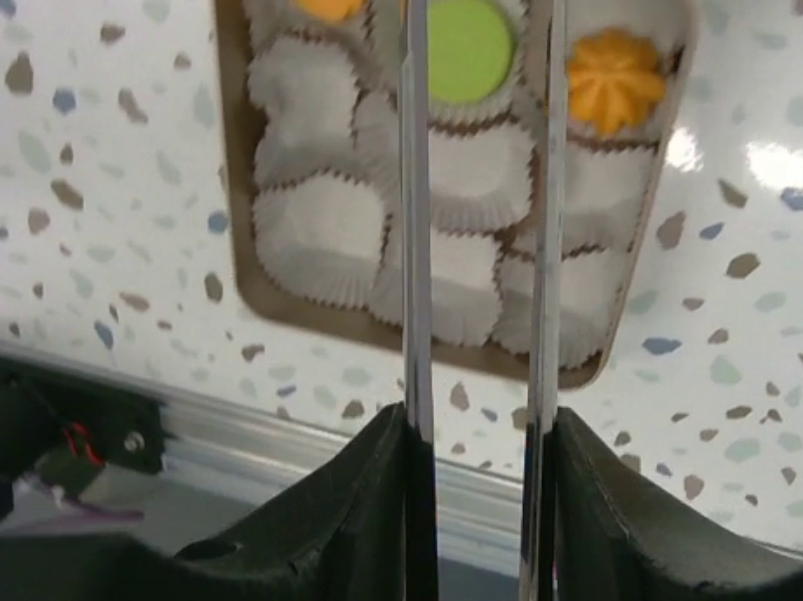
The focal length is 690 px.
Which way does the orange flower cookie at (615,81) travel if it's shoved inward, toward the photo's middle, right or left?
Left
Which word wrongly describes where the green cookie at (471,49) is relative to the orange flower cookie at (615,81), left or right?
Right
